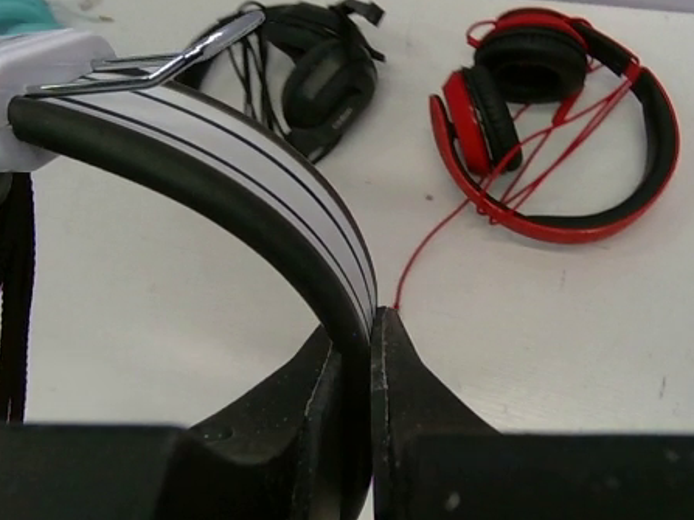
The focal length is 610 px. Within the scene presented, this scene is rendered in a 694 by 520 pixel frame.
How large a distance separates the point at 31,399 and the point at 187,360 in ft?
0.475

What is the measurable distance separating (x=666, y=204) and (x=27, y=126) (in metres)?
0.469

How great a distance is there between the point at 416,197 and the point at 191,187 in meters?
0.428

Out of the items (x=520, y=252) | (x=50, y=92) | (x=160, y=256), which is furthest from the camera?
(x=160, y=256)

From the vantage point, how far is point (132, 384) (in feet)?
1.702

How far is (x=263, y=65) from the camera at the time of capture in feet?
1.859

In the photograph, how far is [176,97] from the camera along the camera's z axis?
10.3cm

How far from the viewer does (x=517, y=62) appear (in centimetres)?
45.4

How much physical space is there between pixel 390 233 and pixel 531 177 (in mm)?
124

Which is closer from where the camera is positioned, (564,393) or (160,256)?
(564,393)

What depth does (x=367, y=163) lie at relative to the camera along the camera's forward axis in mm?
535

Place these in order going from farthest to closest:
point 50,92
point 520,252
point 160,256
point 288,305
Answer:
point 160,256
point 288,305
point 520,252
point 50,92

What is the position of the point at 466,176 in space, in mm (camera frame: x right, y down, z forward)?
(90, -63, 451)

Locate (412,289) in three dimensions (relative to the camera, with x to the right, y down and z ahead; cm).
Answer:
(5.3, 2.3, 48.4)

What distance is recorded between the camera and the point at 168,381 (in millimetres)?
511

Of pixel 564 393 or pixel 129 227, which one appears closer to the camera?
pixel 564 393

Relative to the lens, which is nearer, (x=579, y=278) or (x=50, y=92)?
(x=50, y=92)

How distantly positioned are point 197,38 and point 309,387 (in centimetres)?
61.3

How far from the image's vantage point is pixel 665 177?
0.423 meters

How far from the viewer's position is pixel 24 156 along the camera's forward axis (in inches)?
3.66

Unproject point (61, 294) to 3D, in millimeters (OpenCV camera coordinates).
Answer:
(-258, 31, 569)

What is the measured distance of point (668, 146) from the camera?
432 mm

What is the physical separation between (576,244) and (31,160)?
43.2 cm
